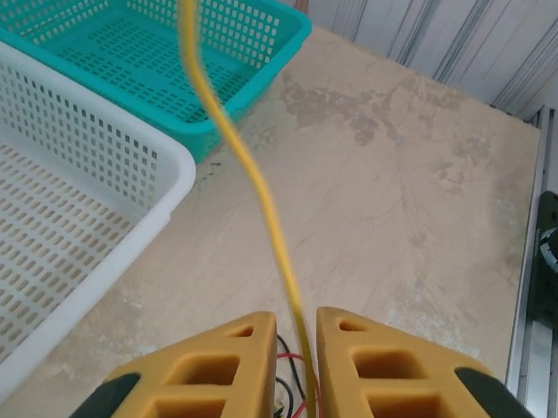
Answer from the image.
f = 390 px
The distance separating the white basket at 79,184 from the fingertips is 39 centimeters.
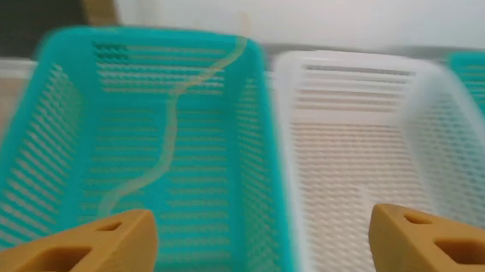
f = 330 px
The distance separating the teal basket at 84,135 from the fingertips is 40 centimeters.
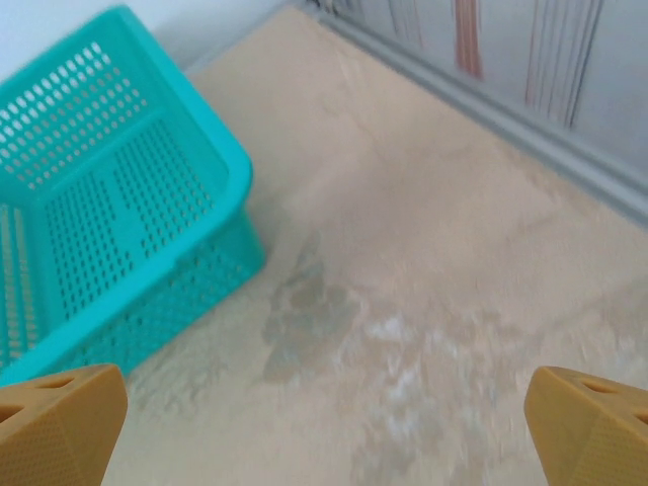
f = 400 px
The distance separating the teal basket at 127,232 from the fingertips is 35 centimeters.
